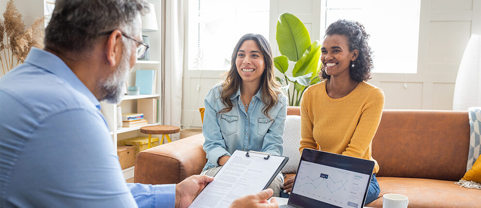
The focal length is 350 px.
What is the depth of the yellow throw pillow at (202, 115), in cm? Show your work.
Edges: (200, 107), (202, 123)
Actual size ≈ 11.5 cm
Size in pixels = sqrt((202 - 200)^2 + (123 - 107)^2) = 16 px
Depth = focal length * actual size / size in pixels = 350 * 11.5 / 16 = 251.6 cm
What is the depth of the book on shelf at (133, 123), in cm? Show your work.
Edges: (122, 124), (148, 122)
Actual size ≈ 26.0 cm
Size in pixels = sqrt((148 - 122)^2 + (124 - 122)^2) = 26 px
Depth = focal length * actual size / size in pixels = 350 * 26.0 / 26 = 350.0 cm
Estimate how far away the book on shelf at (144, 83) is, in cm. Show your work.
Edges: (145, 69), (145, 94)
Actual size ≈ 26.7 cm
Size in pixels = 94 - 69 = 25 px
Depth = focal length * actual size / size in pixels = 350 * 26.7 / 25 = 373.8 cm
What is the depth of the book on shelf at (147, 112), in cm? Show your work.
Edges: (149, 98), (149, 123)
Actual size ≈ 27.6 cm
Size in pixels = 123 - 98 = 25 px
Depth = focal length * actual size / size in pixels = 350 * 27.6 / 25 = 386.4 cm
